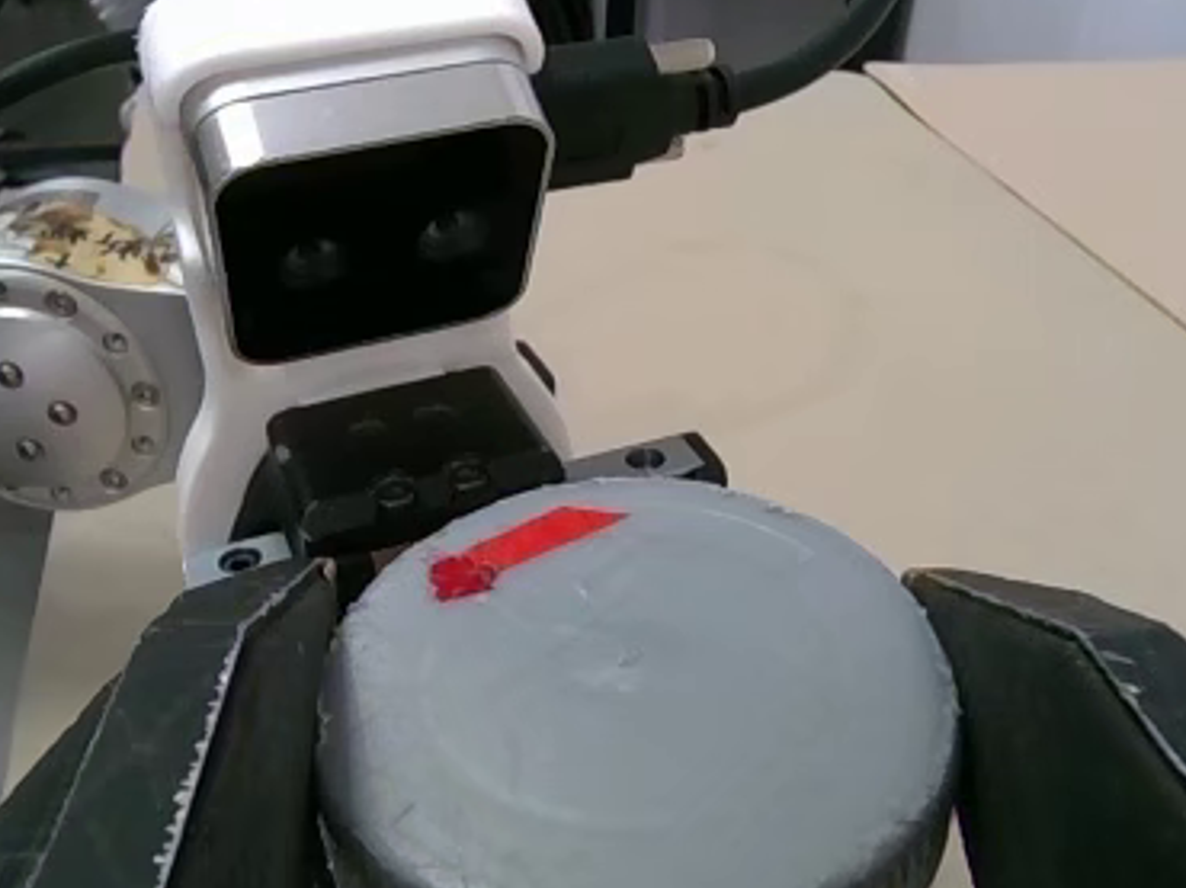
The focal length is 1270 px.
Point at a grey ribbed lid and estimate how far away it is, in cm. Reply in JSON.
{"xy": [639, 783], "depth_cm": 8.4}
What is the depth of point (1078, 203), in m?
0.555
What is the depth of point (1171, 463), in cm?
38.8
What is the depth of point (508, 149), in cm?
14.4
